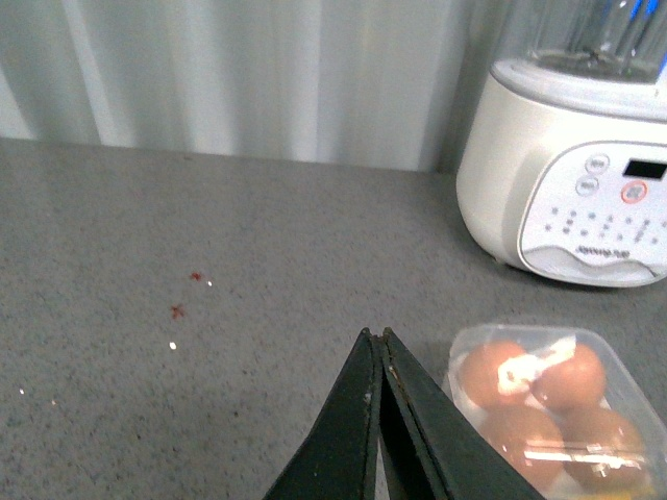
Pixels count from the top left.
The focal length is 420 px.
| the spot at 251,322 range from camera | 0.331m |
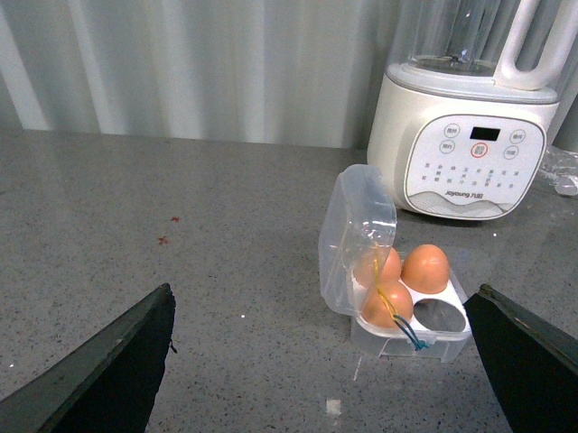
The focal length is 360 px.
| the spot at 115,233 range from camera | 0.428m |
